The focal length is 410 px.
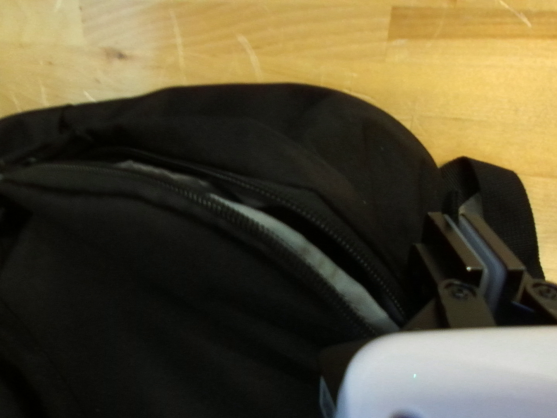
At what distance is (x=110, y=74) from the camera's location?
27.6cm

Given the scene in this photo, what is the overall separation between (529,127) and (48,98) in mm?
313

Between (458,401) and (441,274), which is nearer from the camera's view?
(458,401)

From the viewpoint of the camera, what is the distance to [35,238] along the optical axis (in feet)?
0.59

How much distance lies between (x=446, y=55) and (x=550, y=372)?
0.19m

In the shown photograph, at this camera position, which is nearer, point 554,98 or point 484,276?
point 484,276

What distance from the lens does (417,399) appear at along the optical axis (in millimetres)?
68

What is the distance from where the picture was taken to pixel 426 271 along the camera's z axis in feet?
0.43

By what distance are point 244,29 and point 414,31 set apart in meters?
0.10

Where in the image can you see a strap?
[502,189]

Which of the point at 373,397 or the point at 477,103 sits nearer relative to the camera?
the point at 373,397

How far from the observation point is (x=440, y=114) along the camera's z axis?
23.0cm

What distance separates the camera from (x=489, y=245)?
131 mm

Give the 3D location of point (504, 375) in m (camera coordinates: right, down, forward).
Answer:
(0.040, 0.029, 0.070)

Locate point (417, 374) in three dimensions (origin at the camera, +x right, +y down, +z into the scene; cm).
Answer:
(2.5, 3.0, 7.2)

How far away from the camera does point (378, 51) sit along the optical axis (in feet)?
0.75

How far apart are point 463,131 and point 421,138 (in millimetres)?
23

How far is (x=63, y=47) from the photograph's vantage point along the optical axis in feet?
0.92
